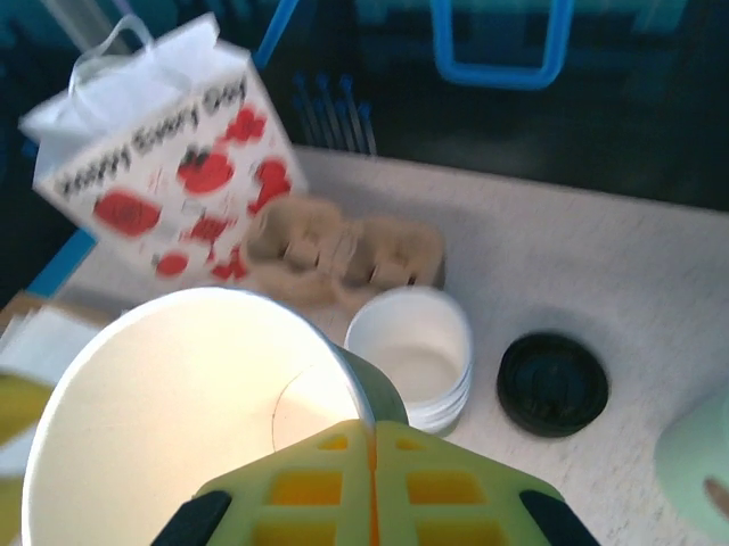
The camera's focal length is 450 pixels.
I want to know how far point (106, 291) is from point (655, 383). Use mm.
Approximately 696 mm
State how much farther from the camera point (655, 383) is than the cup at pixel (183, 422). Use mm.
Approximately 286 mm
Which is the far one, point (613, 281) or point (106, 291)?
Point (106, 291)
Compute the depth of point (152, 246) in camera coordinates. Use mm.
Approximately 467 mm
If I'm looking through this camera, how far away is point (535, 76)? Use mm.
Approximately 468 mm
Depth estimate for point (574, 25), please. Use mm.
Approximately 412 mm
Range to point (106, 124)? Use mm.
Approximately 434 mm
